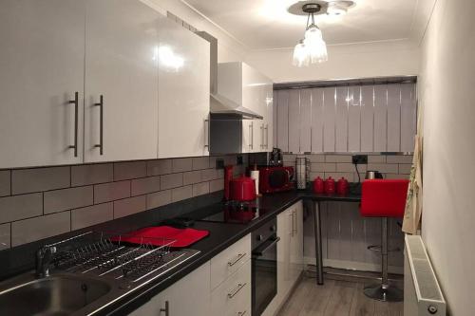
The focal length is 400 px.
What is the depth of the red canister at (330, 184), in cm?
408.2
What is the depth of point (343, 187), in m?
4.047
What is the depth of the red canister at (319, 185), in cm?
412.9
